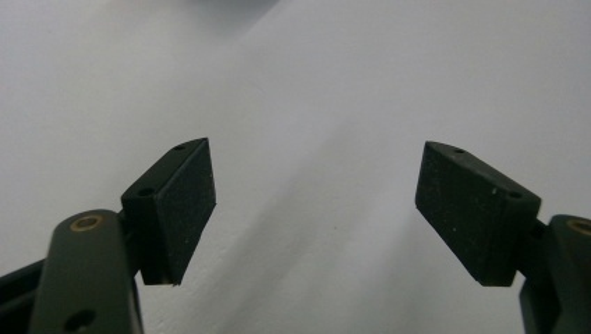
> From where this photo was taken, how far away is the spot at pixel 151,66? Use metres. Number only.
0.184
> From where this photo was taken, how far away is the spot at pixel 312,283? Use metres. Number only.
0.141
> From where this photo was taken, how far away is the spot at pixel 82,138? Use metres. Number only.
0.168
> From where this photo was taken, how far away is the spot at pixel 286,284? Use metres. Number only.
0.141
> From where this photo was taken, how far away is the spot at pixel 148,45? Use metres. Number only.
0.189
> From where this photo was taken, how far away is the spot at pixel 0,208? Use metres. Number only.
0.155
